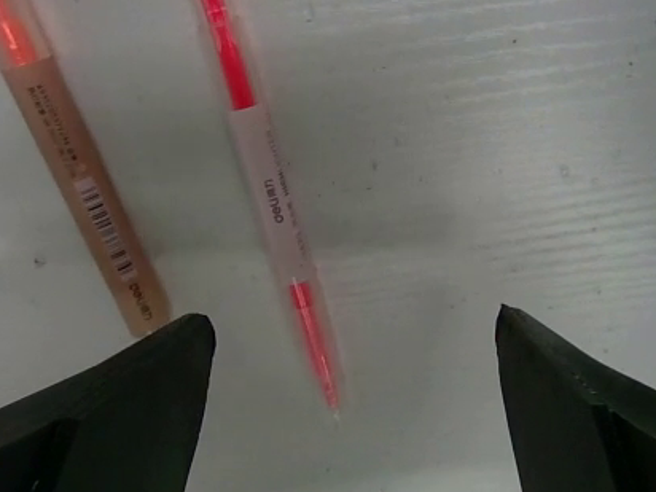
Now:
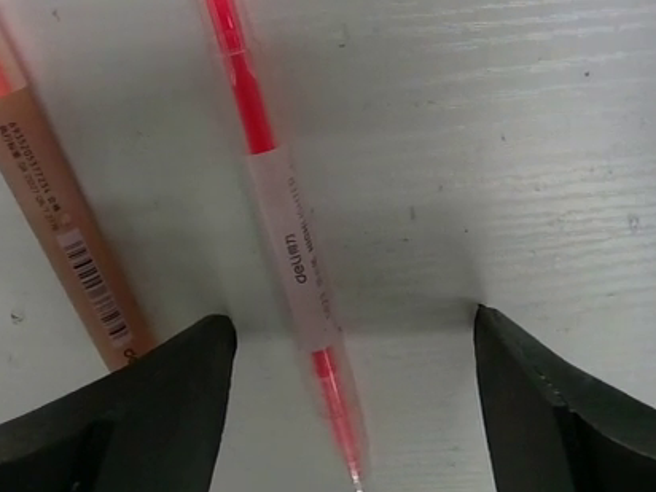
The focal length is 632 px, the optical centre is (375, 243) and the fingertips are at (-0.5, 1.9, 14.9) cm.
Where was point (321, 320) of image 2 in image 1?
[297, 257]
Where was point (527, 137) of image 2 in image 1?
[468, 97]
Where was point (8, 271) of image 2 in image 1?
[32, 219]
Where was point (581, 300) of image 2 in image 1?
[525, 242]
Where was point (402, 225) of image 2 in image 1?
[365, 175]
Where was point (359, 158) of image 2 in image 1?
[327, 118]
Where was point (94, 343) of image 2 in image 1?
[104, 277]
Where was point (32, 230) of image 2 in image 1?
[53, 177]
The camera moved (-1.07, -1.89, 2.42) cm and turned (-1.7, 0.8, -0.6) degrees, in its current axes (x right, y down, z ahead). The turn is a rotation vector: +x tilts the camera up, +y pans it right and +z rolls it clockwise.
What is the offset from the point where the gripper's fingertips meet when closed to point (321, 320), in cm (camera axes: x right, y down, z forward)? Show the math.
In image 1: (297, 257)
Lens distortion: small
Without the rotation = (297, 257) rotated by (1.7, -0.8, 0.6) degrees = (288, 237)
Disparity in y = 237 - 320 = -83 px
Pixels from centre = 237 - 243 = -6 px
Depth = (focal length × move down - pixels from centre × move ahead) / disparity = (632 × (-1.89) - (-6) × 2.42) / (-83) = (-1194.48 - (-14.52)) / (-83) = -1179.96 / (-83) = 14.2 cm
Right of the camera = (x - centre x) × depth / focal length = (321 - 375) × 14.2 / 632 = -1.2 cm
Down from the camera = (y - centre y) × depth / focal length = (320 - 243) × 14.2 / 632 = 1.7 cm
Offset = (right, down, depth) - fingertips = (-1.2, 1.7, 14.2) - (-0.5, 1.9, 14.9) = (-0.7, -0.2, -0.7) cm
Between the fingers? yes
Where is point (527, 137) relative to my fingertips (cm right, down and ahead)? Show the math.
In image 1: (468, 97)
Lens distortion: small
Without the rotation = (468, 97) rotated by (1.7, -0.8, 0.6) degrees = (461, 78)
Disparity in x = 461 - 527 = -66 px
Pixels from centre = 461 - 375 = 86 px
Depth = (focal length × move right - pixels from centre × move ahead) / disparity = (632 × (-1.07) - 86 × 2.42) / (-66) = (-676.24 - 208.12) / (-66) = -884.36 / (-66) = 13.4 cm
Right of the camera = (x - centre x) × depth / focal length = (527 - 375) × 13.4 / 632 = 3.2 cm
Down from the camera = (y - centre y) × depth / focal length = (137 - 243) × 13.4 / 632 = -2.2 cm
Offset = (right, down, depth) - fingertips = (3.2, -2.2, 13.4) - (-0.5, 1.9, 14.9) = (3.7, -4.1, -1.5) cm
Between the fingers? no
